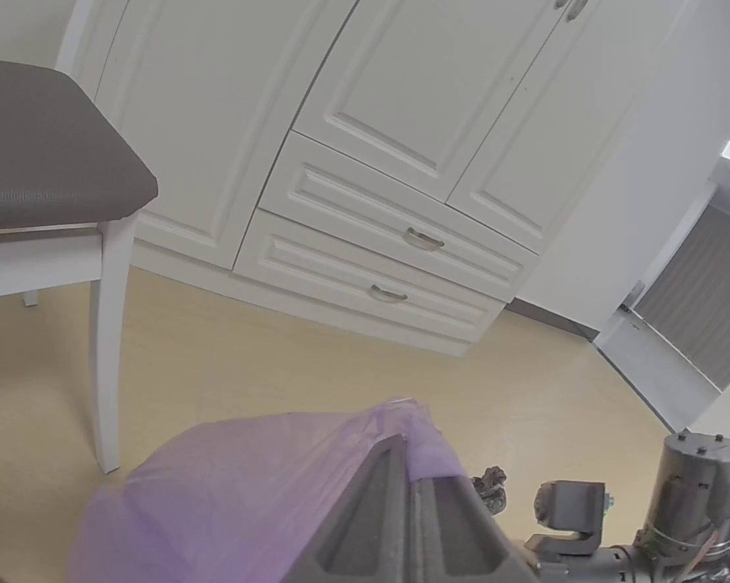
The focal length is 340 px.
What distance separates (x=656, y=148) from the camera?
1.392 metres

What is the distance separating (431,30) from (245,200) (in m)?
0.531

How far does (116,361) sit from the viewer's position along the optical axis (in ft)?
1.028

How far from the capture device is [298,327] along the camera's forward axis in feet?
2.959

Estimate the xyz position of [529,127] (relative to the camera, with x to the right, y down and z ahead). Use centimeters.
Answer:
(39.8, -40.1, 72.0)

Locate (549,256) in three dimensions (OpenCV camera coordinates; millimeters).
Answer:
(1007, -183, 1702)

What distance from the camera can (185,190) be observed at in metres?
0.679

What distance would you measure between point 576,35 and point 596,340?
96.66 inches

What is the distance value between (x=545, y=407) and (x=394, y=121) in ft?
3.635

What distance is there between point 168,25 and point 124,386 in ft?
2.139

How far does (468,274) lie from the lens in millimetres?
940

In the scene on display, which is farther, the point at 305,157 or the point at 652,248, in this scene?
the point at 652,248

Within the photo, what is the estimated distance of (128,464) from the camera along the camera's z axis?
434 millimetres

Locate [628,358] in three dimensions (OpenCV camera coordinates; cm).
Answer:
(230.3, 63.5, 247.7)

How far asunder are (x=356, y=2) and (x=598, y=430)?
1.624 metres

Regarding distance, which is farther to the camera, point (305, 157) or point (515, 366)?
point (515, 366)

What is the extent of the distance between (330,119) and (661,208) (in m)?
2.193

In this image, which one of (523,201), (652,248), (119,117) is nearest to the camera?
(119,117)

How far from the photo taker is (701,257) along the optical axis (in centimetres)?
438.0

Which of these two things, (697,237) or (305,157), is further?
(697,237)

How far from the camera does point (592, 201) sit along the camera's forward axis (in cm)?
153.5

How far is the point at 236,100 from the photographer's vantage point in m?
0.594

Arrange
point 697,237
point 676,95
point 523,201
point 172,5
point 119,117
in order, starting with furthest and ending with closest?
point 697,237 → point 676,95 → point 523,201 → point 119,117 → point 172,5
